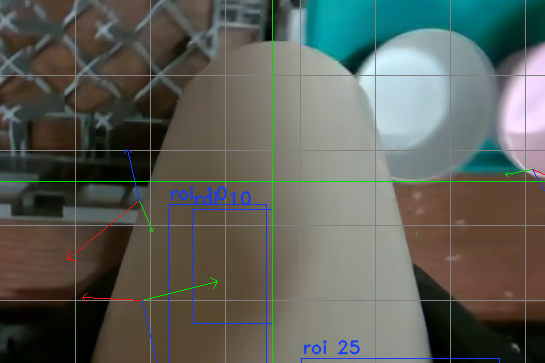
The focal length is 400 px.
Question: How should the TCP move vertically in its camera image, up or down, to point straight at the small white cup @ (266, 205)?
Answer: up

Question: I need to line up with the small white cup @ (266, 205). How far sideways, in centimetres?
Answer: 0.2 to the right

